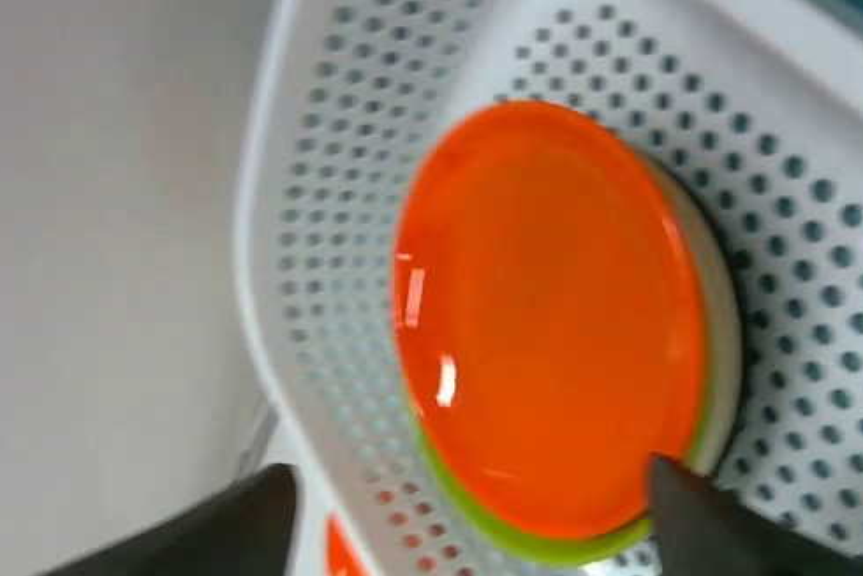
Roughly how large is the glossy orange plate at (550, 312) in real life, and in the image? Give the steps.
True size ≈ 14.2 cm
Edges: (541, 105), (556, 538)
Apparent size = √((556 − 541)² + (538 − 105)²) = 433 px
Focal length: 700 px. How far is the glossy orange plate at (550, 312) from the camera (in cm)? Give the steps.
Depth = focal length × true size / apparent size = 700 × 14.2 / 433 = 23.0 cm
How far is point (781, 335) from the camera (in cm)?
22.6
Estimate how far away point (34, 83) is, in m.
0.295
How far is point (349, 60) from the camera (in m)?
0.279
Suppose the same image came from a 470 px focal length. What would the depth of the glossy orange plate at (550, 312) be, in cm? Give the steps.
Depth = focal length × true size / apparent size = 470 × 14.2 / 433 = 15.4 cm
